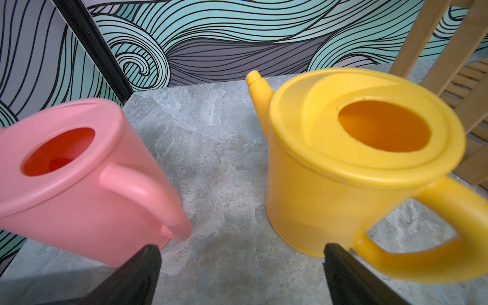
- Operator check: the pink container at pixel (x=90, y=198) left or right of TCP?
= left
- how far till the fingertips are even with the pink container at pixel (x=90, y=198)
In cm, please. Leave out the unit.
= 1.6
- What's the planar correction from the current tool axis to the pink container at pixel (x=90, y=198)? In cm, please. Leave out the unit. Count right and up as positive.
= (-8.8, 2.2)
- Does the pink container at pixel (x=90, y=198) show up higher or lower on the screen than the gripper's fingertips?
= higher
